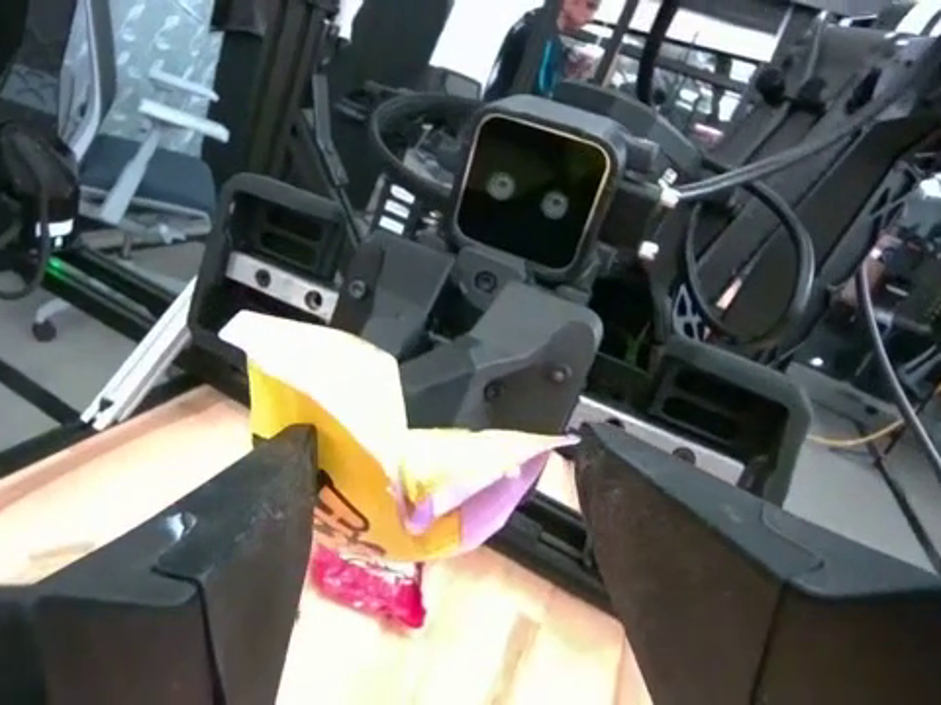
**Give the lateral move that would center the gripper on the red packet. Reply in plain English.**
Measured left/right from the fingertips, the red packet sits 2.9 centimetres to the left.

**Along the approach vector, what's the offset from the TCP to the red packet? Reply in plain English.**
The along-axis distance from the fingertips to the red packet works out to 21.4 centimetres.

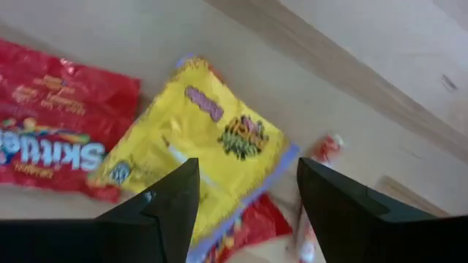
**Give the lateral move that would center the gripper on the yellow candy packet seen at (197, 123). Reply in plain English.**
Measured left/right from the fingertips, the yellow candy packet sits 2.8 centimetres to the left.

**Along the approach vector, what's the offset from the TCP to the yellow candy packet? Reply in plain English.**
The along-axis distance from the fingertips to the yellow candy packet works out to 1.7 centimetres.

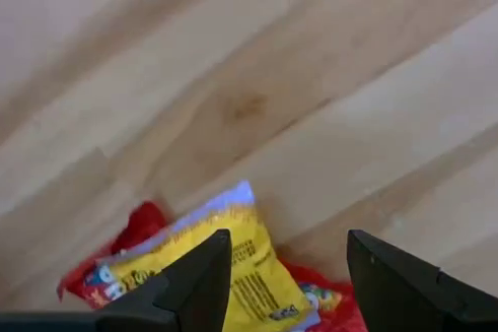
**Give the lateral move that would center the gripper on the yellow plastic candy packet. Reply in plain English.**
Measured left/right from the fingertips, the yellow plastic candy packet sits 0.6 centimetres to the left.

**Along the approach vector, what's the offset from the TCP to the yellow plastic candy packet? Reply in plain English.**
The along-axis distance from the fingertips to the yellow plastic candy packet works out to 2.2 centimetres.

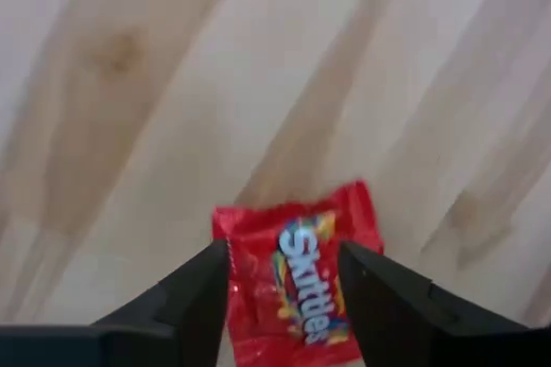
**Give the lateral move that would center the gripper on the red candy packet. Reply in plain English.**
Measured left/right from the fingertips, the red candy packet sits 0.6 centimetres to the right.

**Along the approach vector, what's the offset from the TCP to the red candy packet? Reply in plain English.**
The along-axis distance from the fingertips to the red candy packet works out to 2.3 centimetres.

